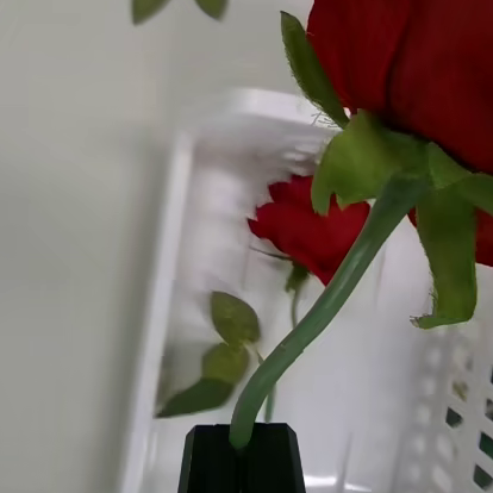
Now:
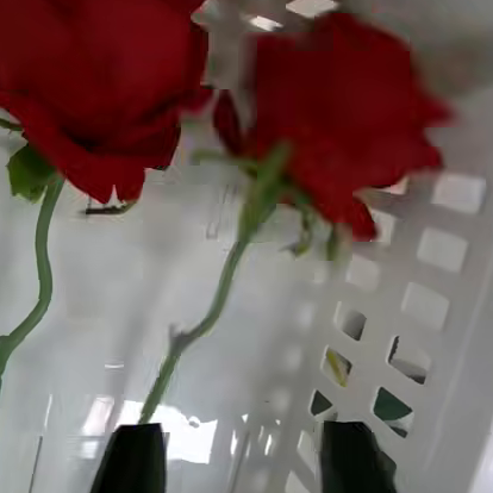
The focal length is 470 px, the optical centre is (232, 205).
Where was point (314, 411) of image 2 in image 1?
[448, 421]
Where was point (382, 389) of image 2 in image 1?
[489, 401]
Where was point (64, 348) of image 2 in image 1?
[294, 371]
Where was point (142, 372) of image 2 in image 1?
[336, 389]
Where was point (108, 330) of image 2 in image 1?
[317, 362]
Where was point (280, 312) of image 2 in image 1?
[418, 355]
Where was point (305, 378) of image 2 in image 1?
[439, 399]
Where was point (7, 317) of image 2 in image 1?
[266, 353]
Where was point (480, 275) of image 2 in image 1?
out of view
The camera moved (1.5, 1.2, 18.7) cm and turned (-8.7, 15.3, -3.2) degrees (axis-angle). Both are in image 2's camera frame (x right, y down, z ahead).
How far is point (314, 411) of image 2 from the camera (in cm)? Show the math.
Match in image 1: (448, 421)
Lens distortion: small
Without the rotation = (448, 421) rotated by (8.7, -15.3, 3.2) degrees = (294, 334)
Disparity in y = 334 - 411 = -77 px
Pixels from centre = 334 - 205 = 129 px
Depth = (focal length * move down - pixels from centre * move ahead) / disparity = (470 * 1.2 - 129 * 18.7) / (-77) = (564 - 2412.3) / (-77) = -1848.3 / (-77) = 24.0 cm
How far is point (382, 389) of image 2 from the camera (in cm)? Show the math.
Match in image 1: (489, 401)
Lens distortion: small
Without the rotation = (489, 401) rotated by (8.7, -15.3, 3.2) degrees = (328, 316)
Disparity in y = 316 - 389 = -73 px
Pixels from centre = 316 - 205 = 111 px
Depth = (focal length * move down - pixels from centre * move ahead) / disparity = (470 * 1.2 - 111 * 18.7) / (-73) = (564 - 2075.7) / (-73) = -1511.7 / (-73) = 20.7 cm
